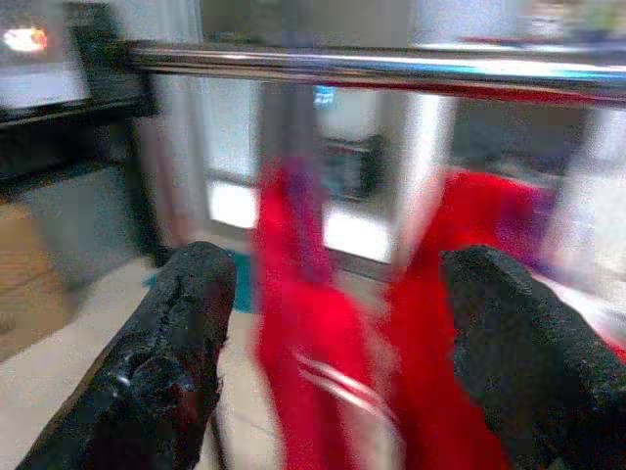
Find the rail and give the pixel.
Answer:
(391,68)

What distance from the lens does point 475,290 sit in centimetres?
8.7

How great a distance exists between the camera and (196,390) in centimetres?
6.6

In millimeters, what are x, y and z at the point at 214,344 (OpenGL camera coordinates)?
(-20, -22, -77)

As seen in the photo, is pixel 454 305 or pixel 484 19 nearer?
pixel 454 305

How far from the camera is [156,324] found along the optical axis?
6.6cm

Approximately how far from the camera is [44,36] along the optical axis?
91.8cm

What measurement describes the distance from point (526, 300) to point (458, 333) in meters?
0.026

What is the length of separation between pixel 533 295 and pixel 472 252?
0.92 inches

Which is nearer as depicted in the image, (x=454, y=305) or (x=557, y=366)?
(x=557, y=366)

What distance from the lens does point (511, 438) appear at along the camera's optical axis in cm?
7.3

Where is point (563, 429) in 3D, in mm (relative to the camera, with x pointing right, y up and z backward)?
(38, -31, -61)

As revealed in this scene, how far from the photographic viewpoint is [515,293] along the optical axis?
7.4cm

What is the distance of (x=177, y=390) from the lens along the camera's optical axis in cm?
6.3

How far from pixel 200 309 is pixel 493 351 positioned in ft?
0.190

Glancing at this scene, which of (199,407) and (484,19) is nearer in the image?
(199,407)

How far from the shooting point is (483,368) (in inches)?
3.21

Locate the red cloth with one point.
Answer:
(293, 293)

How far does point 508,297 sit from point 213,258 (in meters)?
0.061
